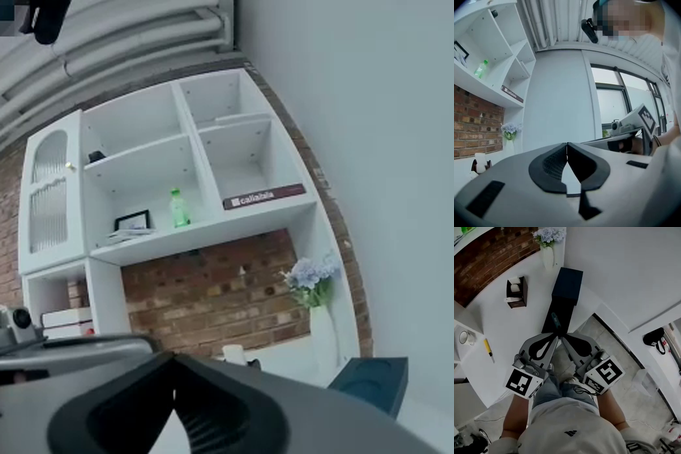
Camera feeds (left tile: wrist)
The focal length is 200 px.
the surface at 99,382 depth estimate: 5 cm.
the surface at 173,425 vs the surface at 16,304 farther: The surface at 16,304.
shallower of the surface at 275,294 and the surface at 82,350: The surface at 82,350.
